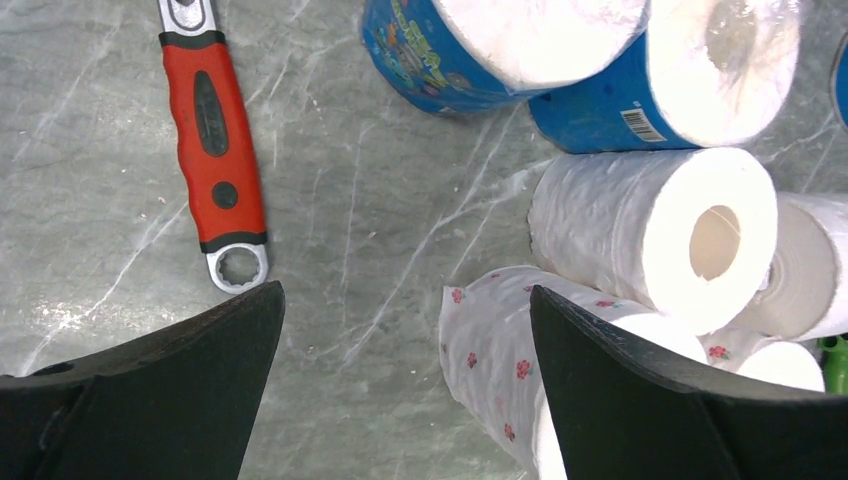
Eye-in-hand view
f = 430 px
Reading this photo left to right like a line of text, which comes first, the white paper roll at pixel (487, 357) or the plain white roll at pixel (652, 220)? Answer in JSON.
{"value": "the white paper roll"}
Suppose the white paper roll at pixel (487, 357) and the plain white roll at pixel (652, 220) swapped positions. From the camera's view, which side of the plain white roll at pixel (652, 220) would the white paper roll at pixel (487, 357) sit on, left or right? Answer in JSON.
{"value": "right"}
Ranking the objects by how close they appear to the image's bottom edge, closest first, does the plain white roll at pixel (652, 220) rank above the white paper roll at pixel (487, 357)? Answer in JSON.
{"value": "no"}
